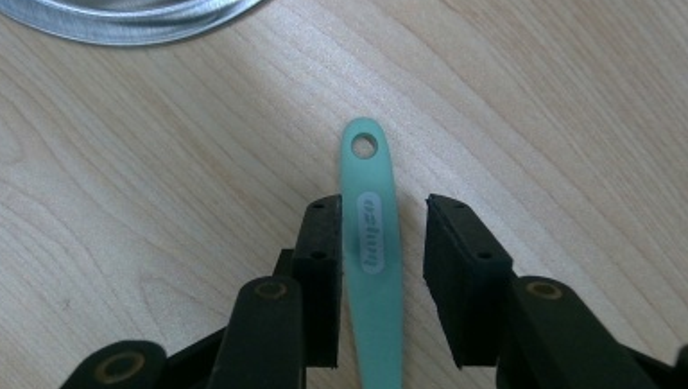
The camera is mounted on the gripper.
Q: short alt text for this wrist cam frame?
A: Gripper jaws around a utensil handle
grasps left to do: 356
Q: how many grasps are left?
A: 356 grasps
Q: Camera distance of the spot at pixel (554, 216), in cm? Just the number.
A: 12.4
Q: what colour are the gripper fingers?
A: Black
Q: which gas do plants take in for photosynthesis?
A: Carbon dioxide
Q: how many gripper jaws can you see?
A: There are two gripper jaws in view.
Q: What depth would a depth sensor at the camera report for the slim mint-green handle at (373, 257), in cm? Just the number.
A: 10.1
